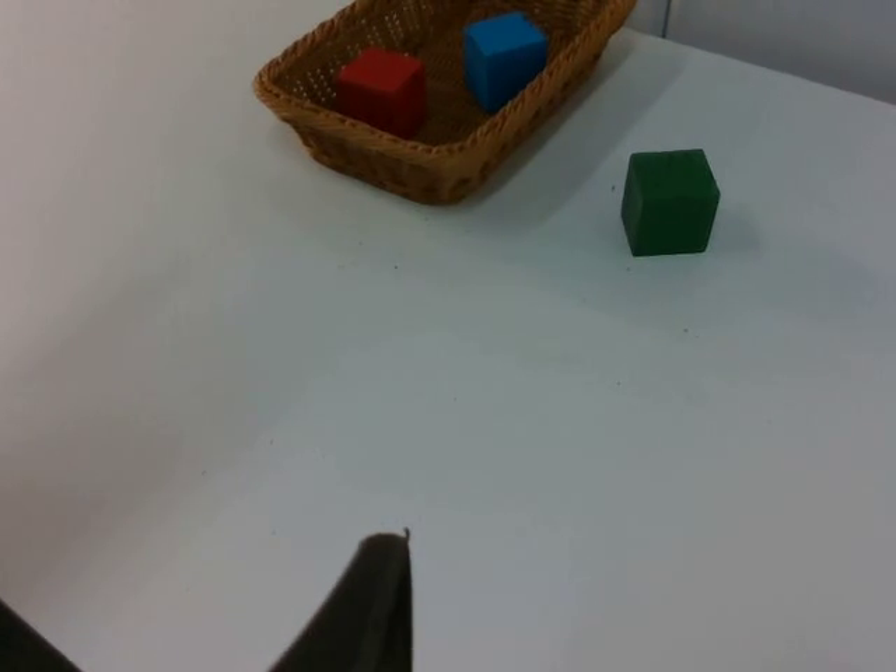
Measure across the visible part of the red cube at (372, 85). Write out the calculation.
Actual span ≈ 7.0 cm
Endpoints: (339, 74), (426, 103)
Span in the image = √((426 - 339)² + (103 - 74)²) = 92 px
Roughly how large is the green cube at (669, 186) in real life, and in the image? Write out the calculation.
Actual span ≈ 6.7 cm
Endpoints: (667, 151), (673, 253)
Span in the image = √((673 - 667)² + (253 - 151)²) = 102 px
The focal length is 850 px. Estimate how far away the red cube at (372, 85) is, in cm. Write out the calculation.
Distance from the camera = focal length · actual span / span in the image = 850 · 7.0 / 92 = 64.7 cm
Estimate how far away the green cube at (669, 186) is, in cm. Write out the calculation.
Distance from the camera = focal length · actual span / span in the image = 850 · 6.7 / 102 = 55.8 cm
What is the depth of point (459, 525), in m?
0.45
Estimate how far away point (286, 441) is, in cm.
48.7
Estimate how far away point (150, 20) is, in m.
0.82
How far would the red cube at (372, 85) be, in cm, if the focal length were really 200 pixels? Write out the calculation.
Distance from the camera = focal length · actual span / span in the image = 200 · 7.0 / 92 = 15.2 cm
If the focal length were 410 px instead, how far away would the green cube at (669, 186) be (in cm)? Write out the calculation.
Distance from the camera = focal length · actual span / span in the image = 410 · 6.7 / 102 = 26.9 cm
